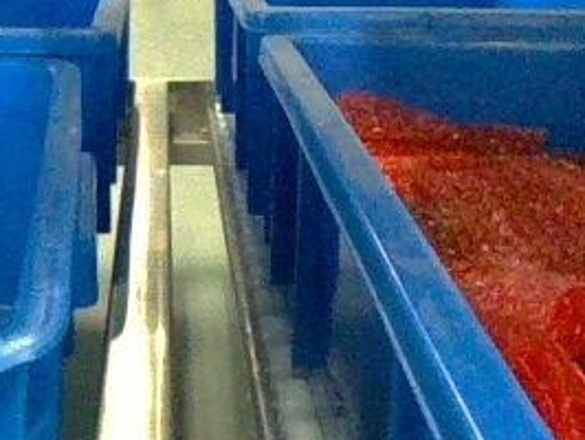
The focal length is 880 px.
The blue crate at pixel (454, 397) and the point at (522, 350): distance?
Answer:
13.9 cm
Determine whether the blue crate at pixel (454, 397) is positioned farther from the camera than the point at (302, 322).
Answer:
no
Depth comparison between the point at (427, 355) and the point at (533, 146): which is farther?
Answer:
the point at (533, 146)
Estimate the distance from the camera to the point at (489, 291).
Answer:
40.6 cm
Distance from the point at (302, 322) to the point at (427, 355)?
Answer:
28.0 cm
